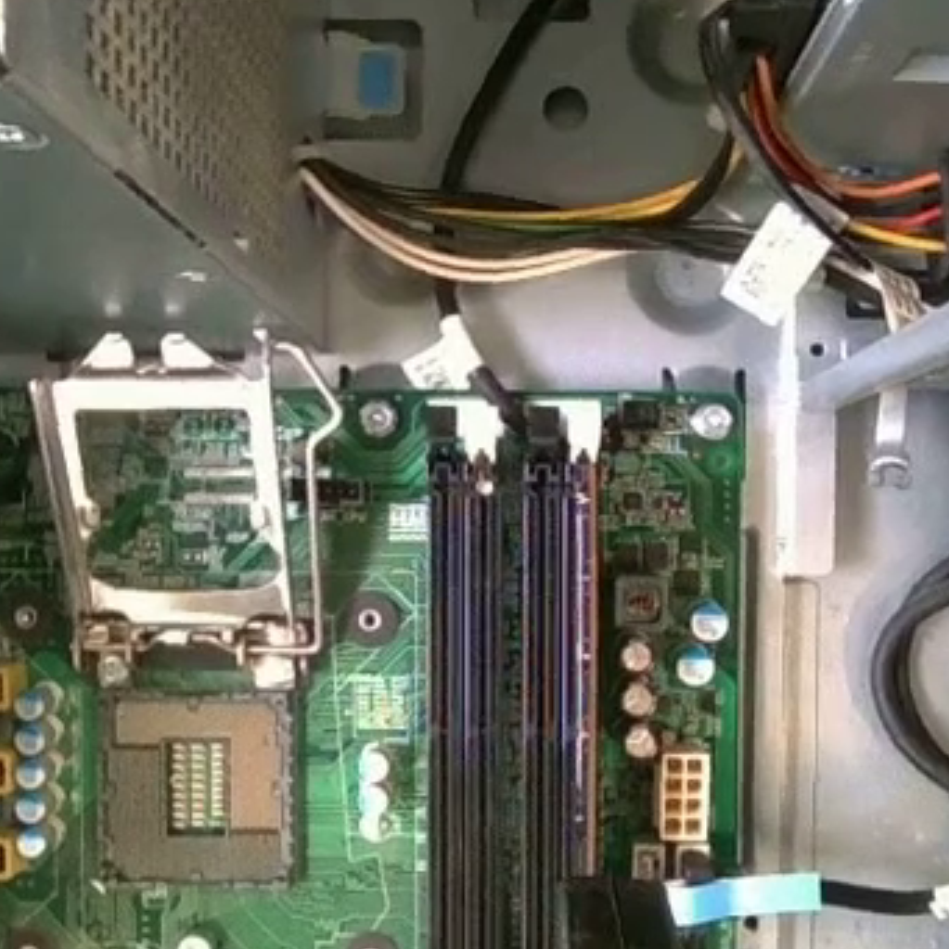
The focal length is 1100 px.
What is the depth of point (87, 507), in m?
0.224
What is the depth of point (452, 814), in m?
0.235
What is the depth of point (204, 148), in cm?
15.6
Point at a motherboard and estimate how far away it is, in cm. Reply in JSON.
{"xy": [9, 839], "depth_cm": 23.3}
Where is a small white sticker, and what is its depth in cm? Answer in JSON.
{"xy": [788, 246], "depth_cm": 20.9}
